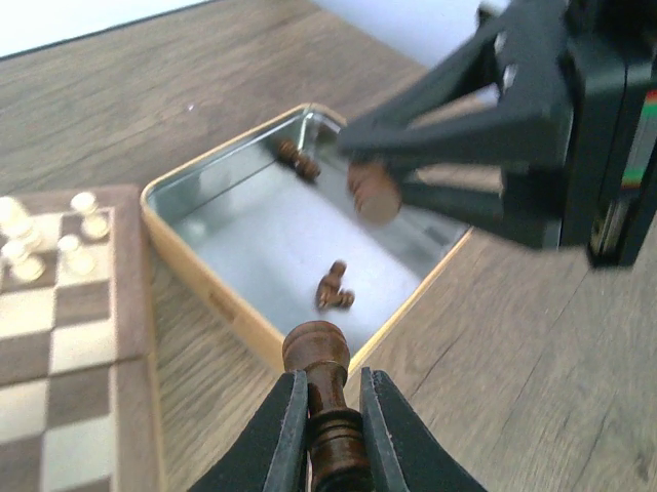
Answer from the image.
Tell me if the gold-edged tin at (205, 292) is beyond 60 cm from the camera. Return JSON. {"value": false}
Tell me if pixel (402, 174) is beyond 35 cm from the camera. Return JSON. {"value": false}
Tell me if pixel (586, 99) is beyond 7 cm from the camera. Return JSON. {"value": true}
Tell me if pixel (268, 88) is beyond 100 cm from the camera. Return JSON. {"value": false}
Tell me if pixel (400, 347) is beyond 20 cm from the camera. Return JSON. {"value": true}
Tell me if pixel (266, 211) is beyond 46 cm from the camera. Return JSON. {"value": false}
